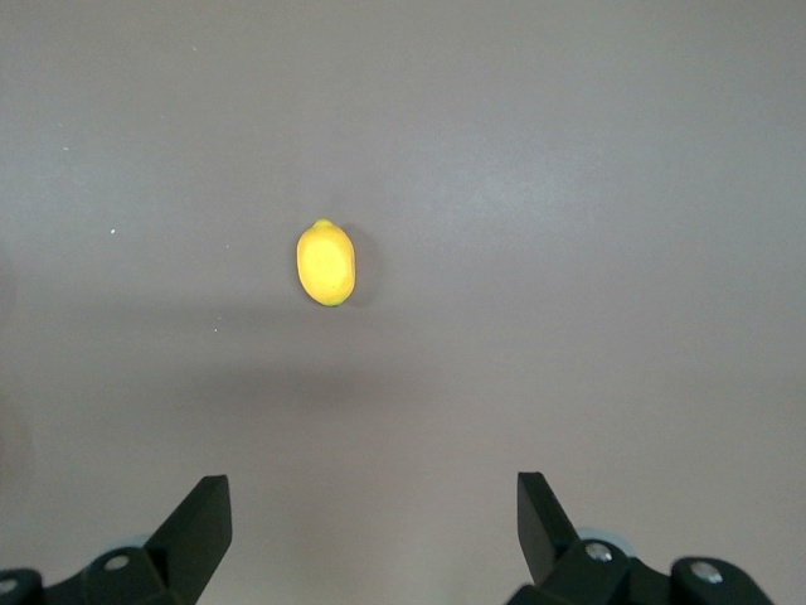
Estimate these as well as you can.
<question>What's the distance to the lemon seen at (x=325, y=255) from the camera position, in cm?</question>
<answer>50.3</answer>
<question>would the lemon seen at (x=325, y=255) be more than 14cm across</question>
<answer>No.</answer>
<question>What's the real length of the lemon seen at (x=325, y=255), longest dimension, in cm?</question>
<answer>9.2</answer>
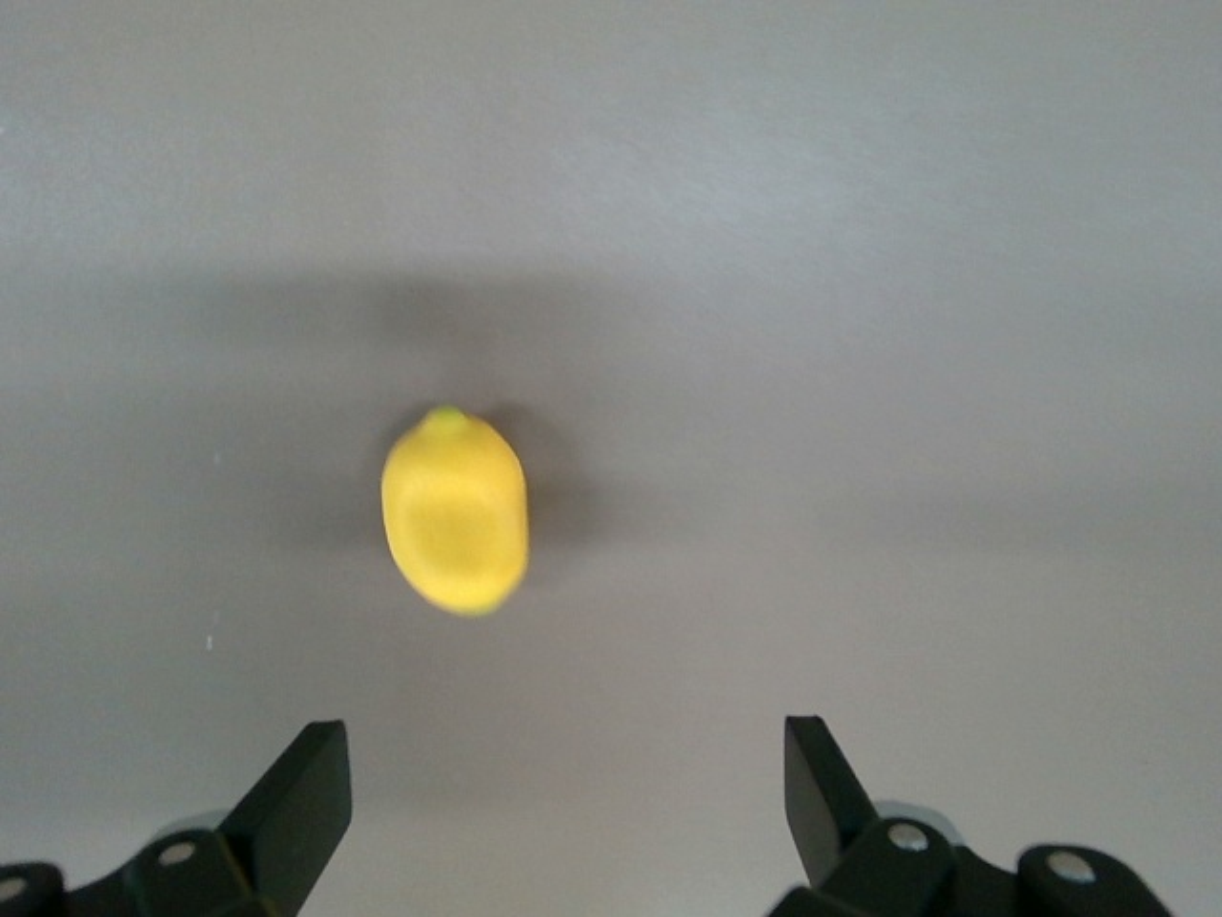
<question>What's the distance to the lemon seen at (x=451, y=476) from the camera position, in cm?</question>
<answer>30.1</answer>
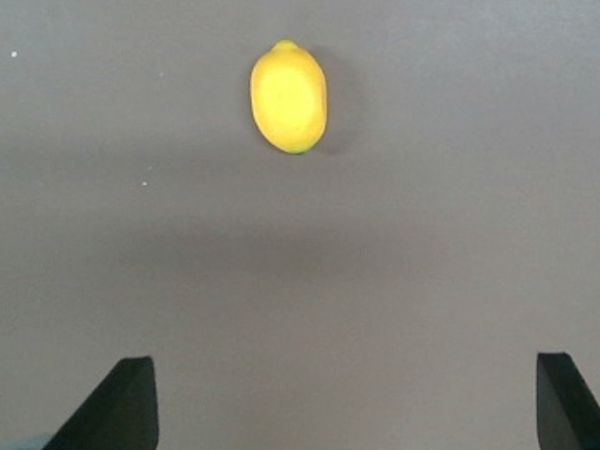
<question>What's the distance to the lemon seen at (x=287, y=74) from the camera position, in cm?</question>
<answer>50.9</answer>
